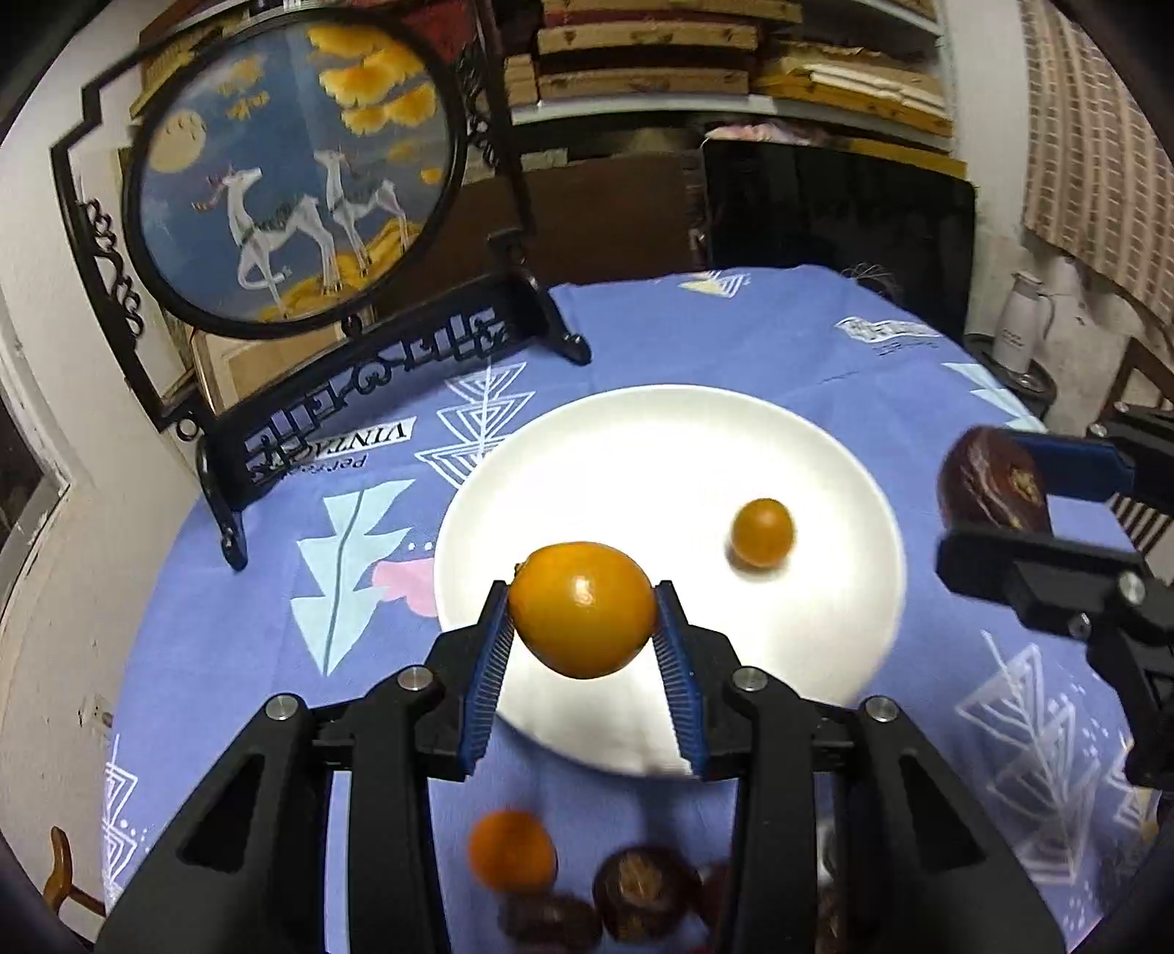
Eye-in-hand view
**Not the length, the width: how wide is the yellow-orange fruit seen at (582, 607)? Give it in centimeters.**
Around 3.5 cm.

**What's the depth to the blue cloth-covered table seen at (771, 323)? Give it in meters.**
Around 0.440 m.

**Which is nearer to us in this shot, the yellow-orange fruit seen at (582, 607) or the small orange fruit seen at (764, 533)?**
The yellow-orange fruit.

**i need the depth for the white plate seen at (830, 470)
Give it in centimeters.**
Around 25.4 cm.

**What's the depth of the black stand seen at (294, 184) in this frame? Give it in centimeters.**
Around 24.6 cm.

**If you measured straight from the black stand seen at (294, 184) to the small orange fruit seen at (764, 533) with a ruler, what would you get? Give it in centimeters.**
Around 41.6 cm.

